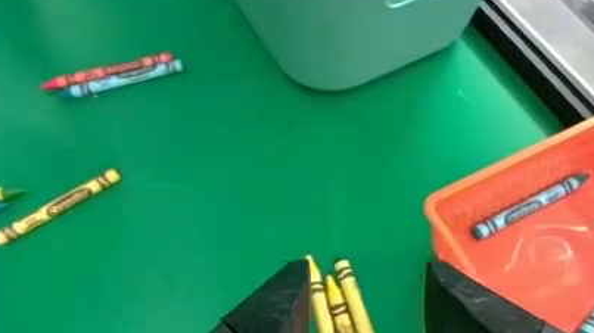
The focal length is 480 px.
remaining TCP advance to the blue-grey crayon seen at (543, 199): 7.3 inches.
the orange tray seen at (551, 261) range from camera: 11.3 inches.
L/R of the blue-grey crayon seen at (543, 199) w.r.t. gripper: Right.
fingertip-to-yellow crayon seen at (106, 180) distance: 9.8 inches.
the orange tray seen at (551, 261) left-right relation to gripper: Right.
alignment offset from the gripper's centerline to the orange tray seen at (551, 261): Right: 4.8 inches and down: 3.0 inches.
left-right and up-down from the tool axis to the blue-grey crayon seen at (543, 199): Right: 4.8 inches and down: 1.8 inches.
